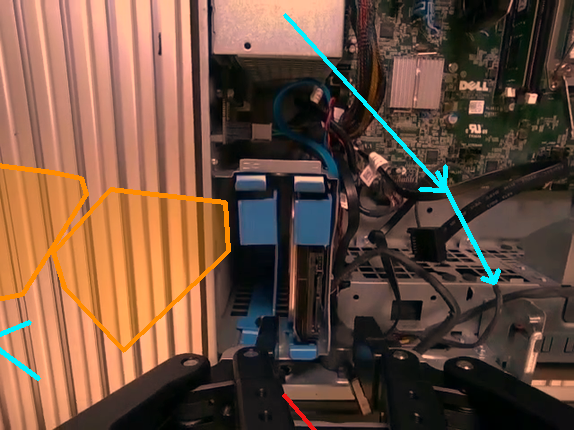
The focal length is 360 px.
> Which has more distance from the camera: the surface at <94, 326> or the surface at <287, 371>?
The surface at <94, 326>
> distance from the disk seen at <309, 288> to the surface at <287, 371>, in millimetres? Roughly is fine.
About 55 millimeters
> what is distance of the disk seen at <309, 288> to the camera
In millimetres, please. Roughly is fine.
About 214 millimeters
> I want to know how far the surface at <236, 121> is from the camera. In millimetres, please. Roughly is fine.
About 211 millimeters
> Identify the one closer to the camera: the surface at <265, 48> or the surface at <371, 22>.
The surface at <265, 48>
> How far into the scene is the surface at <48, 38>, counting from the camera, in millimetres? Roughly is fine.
About 316 millimeters
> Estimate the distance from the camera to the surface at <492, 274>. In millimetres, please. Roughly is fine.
About 289 millimeters
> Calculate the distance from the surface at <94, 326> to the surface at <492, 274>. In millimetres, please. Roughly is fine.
About 395 millimeters
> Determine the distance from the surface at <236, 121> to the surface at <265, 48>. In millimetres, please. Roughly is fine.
About 53 millimeters
